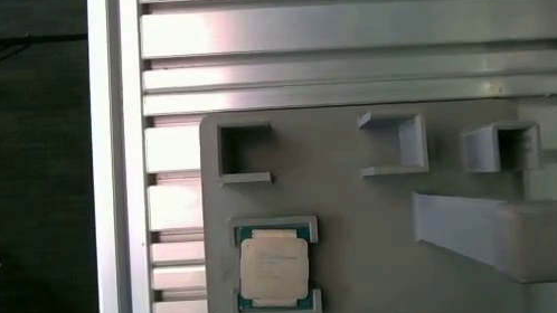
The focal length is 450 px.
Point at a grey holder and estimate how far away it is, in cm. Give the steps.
Pixel: (506, 145)
Edges: (461, 148), (541, 144)
Apparent size = sqrt((541 - 461)**2 + (148 - 144)**2) = 80 px
True size ~ 4.8 cm
Distance from the camera = focal length * true size / apparent size = 450 * 4.8 / 80 = 27.0 cm
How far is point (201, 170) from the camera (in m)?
0.303
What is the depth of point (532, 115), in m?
0.309
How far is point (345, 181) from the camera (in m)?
0.300
